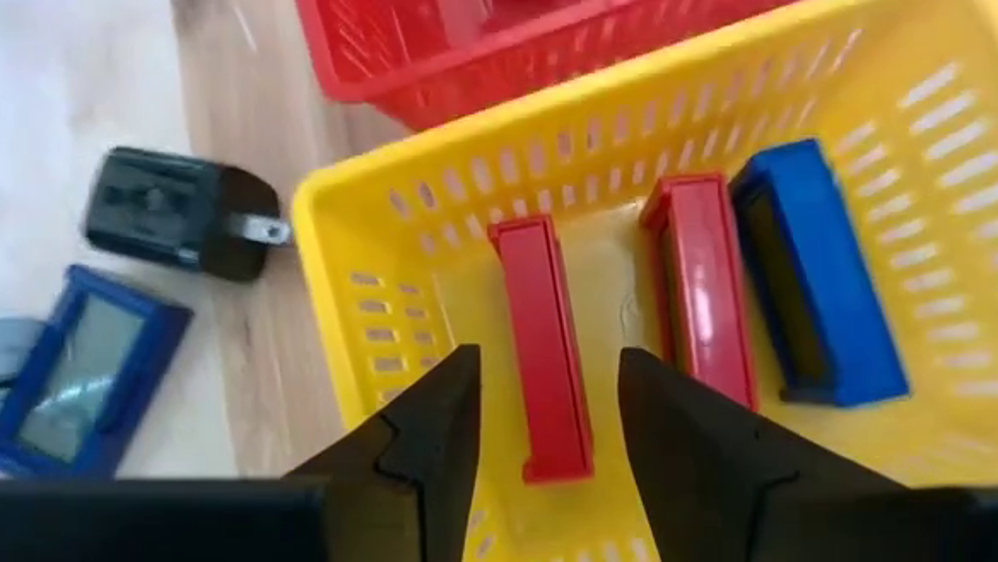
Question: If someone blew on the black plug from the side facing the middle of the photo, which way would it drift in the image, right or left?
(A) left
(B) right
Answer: A

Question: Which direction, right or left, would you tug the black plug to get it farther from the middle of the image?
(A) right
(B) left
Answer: B

